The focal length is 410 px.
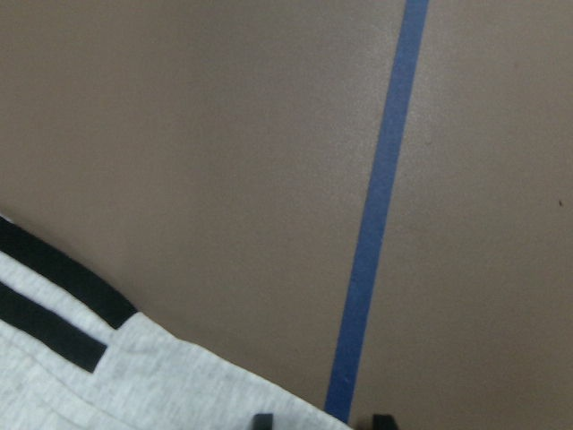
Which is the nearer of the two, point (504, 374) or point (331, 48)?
point (504, 374)

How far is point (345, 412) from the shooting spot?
0.526 feet

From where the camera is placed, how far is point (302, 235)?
0.173 m

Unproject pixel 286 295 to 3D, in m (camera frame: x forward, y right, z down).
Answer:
(0.169, 0.000, 0.033)

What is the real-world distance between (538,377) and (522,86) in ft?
0.409

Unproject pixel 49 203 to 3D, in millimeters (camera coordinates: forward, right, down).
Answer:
(175, -100, -4)

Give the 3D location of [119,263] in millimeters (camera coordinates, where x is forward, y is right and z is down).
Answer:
(170, -69, 21)

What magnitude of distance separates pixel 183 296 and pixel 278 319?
0.130ft

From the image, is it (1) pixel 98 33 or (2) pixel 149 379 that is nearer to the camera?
(2) pixel 149 379

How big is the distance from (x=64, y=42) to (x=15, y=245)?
93mm

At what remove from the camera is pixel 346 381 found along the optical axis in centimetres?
16.3

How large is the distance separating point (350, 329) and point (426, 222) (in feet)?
0.180

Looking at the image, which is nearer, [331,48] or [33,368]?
[33,368]

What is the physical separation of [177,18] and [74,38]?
4.8 cm

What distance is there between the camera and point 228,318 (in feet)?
0.546

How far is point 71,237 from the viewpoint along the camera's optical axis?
17.2 centimetres

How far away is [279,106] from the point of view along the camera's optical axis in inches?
7.24

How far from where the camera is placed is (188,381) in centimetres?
15.5

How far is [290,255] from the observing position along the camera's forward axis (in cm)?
17.2

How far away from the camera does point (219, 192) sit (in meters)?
0.177

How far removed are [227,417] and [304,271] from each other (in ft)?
0.202
